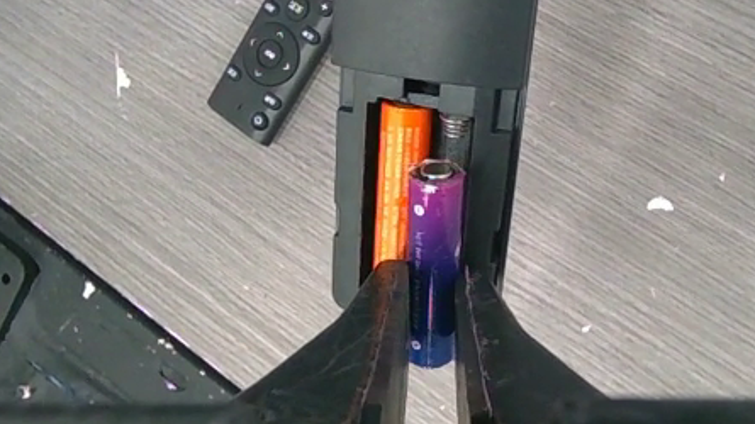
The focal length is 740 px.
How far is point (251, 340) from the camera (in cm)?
37.1
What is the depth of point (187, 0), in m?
0.373
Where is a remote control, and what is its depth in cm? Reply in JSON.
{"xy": [280, 53], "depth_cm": 34.3}
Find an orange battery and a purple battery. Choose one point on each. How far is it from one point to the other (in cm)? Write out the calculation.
Orange battery: pixel (404, 124), depth ≈ 14.2 cm
Purple battery: pixel (435, 177), depth ≈ 13.8 cm
Difference in the image plane ≈ 1.2 cm
Depth difference = 14.2 − 13.8 = 0.4 cm
Straight-line distance = √(difference in the image plane² + depth difference²) = √(1.2² + 0.4²) = 1.3 cm
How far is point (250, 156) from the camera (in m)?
0.367
